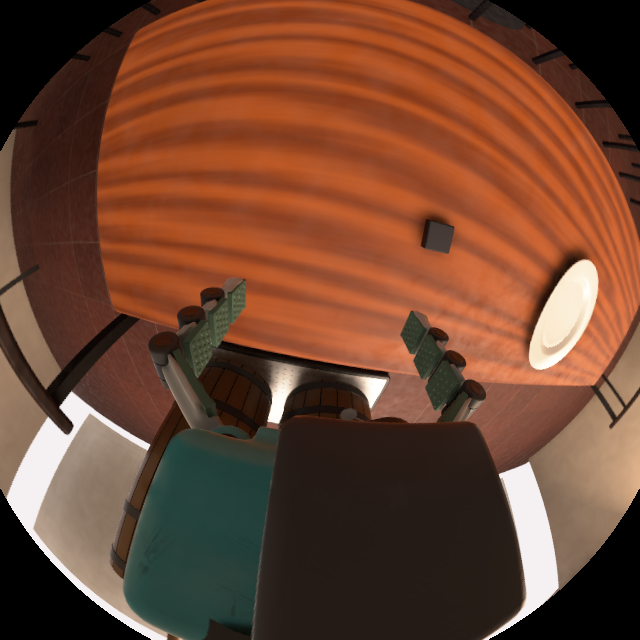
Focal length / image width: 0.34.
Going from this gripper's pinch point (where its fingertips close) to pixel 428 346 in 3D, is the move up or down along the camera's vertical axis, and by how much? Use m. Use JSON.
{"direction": "down", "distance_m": 0.024}

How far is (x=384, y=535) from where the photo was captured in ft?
0.04

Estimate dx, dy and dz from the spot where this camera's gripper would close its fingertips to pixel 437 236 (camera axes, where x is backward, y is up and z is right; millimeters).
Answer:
(-56, 84, 124)

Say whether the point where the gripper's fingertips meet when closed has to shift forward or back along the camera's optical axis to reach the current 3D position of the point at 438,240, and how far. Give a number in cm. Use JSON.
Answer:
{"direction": "forward", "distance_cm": 5.8}

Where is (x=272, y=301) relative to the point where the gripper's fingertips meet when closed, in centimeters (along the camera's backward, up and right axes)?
(-12.8, 1.6, -6.8)

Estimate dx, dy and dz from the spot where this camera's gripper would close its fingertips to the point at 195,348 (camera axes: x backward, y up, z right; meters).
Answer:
(0.066, -0.021, -0.060)

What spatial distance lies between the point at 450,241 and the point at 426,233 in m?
0.03

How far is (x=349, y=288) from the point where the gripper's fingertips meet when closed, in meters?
0.12

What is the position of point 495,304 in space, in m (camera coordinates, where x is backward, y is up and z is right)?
(-0.254, 0.023, 0.266)

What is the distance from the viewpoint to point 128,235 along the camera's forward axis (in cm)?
22.8

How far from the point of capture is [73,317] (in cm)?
99.3

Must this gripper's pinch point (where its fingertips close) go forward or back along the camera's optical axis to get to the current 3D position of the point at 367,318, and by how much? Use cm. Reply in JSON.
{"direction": "forward", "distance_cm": 13.3}

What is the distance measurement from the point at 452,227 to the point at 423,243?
0.04 metres

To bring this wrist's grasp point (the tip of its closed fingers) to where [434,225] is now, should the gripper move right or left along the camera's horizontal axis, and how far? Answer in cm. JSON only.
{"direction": "right", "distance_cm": 11.9}

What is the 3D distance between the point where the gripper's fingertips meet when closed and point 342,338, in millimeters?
158

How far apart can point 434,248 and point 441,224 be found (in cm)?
2.9

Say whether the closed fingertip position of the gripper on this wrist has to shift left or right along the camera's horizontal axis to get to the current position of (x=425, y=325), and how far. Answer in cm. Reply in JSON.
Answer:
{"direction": "right", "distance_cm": 6.2}

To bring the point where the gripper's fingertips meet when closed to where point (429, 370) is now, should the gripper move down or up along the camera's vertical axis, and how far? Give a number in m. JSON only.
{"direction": "down", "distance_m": 0.038}

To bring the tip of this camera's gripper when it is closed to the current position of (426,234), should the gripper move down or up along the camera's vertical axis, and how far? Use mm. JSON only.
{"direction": "up", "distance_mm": 86}

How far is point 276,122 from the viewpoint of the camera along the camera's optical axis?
161 mm
